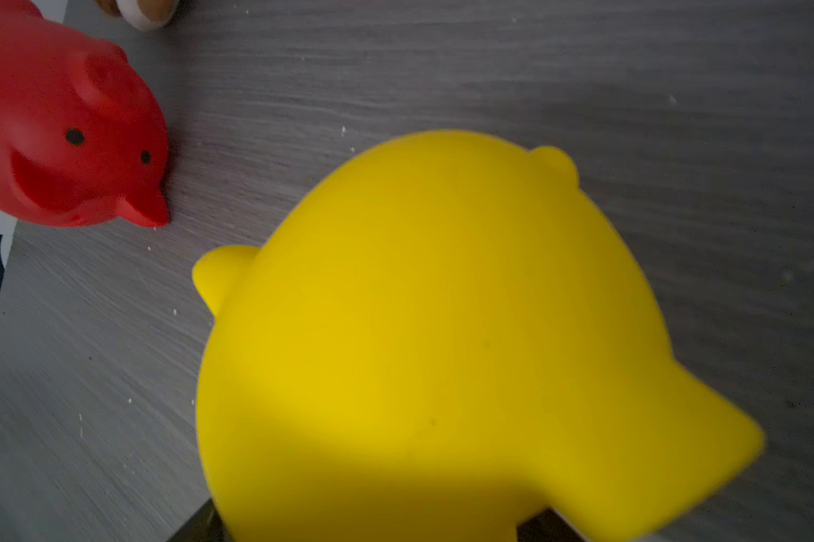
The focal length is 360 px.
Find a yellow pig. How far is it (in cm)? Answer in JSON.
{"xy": [437, 346], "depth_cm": 6.3}
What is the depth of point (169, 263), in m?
0.244
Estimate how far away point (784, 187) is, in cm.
10.7
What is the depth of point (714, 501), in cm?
10.9
